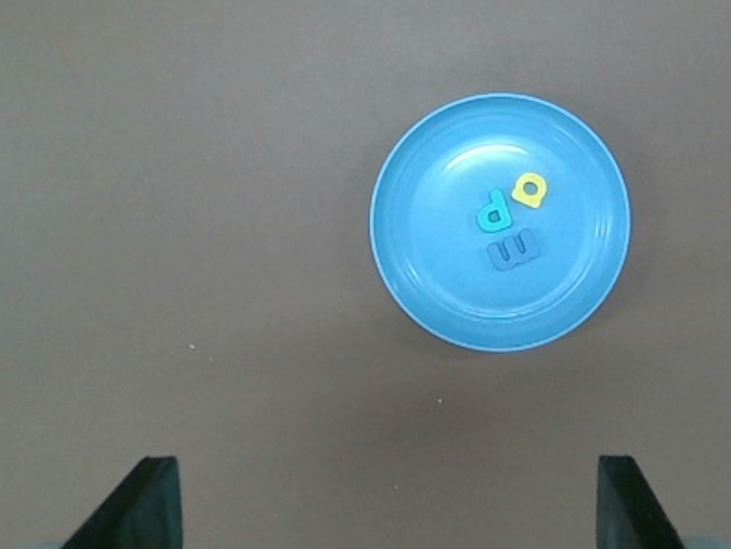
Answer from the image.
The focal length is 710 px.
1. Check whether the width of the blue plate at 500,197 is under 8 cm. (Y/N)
N.
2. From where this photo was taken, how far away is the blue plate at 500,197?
54.9 cm.
